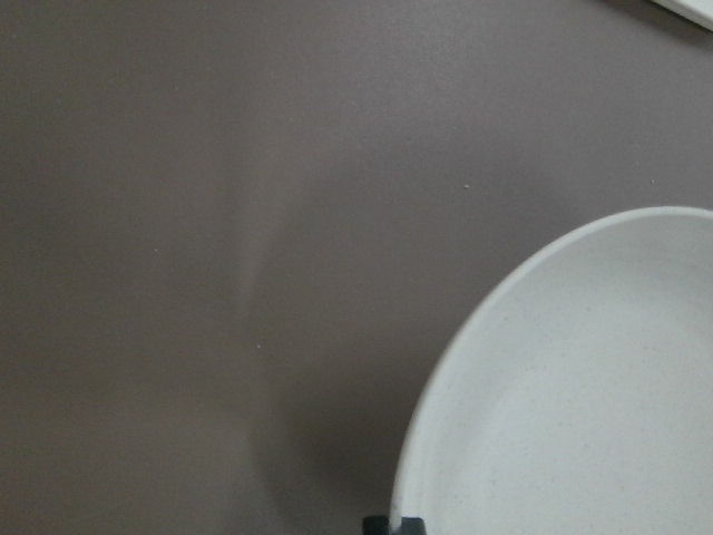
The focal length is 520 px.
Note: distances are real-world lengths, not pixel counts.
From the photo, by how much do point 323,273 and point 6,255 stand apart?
0.399 ft

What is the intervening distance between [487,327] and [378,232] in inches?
3.34

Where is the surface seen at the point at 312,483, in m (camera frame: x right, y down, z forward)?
(-0.019, 0.090, 0.220)

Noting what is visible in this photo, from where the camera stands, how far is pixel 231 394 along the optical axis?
21.3cm

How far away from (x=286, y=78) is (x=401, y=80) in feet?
0.18

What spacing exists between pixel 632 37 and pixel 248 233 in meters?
0.25

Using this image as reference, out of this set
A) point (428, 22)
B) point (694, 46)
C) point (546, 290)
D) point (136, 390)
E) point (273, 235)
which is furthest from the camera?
point (694, 46)

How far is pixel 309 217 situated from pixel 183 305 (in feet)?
0.21

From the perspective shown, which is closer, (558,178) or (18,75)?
(18,75)

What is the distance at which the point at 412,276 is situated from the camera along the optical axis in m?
0.24

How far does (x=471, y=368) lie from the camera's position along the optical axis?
17.1 centimetres

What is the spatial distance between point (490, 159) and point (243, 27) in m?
0.13

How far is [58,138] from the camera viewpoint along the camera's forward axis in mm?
200

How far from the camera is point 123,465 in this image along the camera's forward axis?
0.649 feet

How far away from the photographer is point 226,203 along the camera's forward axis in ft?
0.72

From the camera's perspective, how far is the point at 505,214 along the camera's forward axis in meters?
0.26

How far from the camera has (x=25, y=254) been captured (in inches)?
7.60

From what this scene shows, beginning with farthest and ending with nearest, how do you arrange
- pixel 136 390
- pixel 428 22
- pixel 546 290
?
pixel 428 22 → pixel 136 390 → pixel 546 290

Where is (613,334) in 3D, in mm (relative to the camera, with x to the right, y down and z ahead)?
(95, 24, 192)

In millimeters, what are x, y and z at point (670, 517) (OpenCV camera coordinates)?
(118, 93, 194)

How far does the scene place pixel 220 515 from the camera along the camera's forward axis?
20.8cm

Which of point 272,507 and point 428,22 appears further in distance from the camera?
point 428,22

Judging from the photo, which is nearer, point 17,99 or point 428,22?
point 17,99
